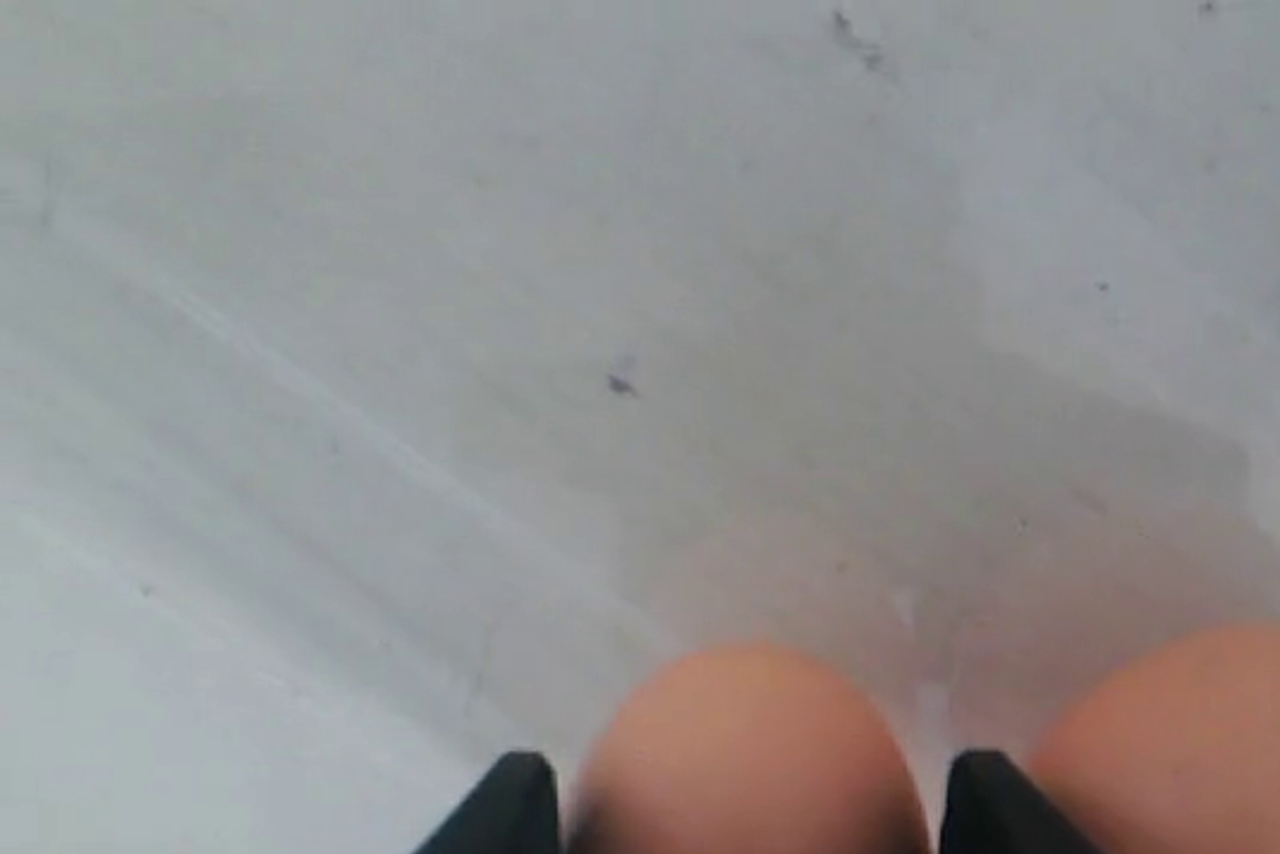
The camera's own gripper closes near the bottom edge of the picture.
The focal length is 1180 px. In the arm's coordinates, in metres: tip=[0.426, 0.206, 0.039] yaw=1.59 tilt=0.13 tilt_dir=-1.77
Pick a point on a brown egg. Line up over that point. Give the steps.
Brown egg: at (1262, 771)
Spot straight below the gripper: (756, 838)
Error right in the image ≈ 0.045 m
Error up in the image ≈ 0.015 m
Image right, in the arm's axes = (cos(yaw), sin(yaw)) = (cos(1.59), sin(1.59)) = (-0.019, 1.000)
Image up, in the arm's axes = (-sin(yaw), cos(yaw)) = (-1.000, -0.019)
Move = error right · image right + error up · image up = 0.045 · (-0.019, 1.000) + 0.015 · (-1.000, -0.019) = (-0.016, 0.045) m
Target = tip + move = (0.426, 0.206) + (-0.016, 0.045) = (0.410, 0.251) m
Length of the move = √((-0.016)² + 0.045²) = 0.048 m
Lined up before the move (within 0.02 m)? 0.048 ≥ 0.02, so no
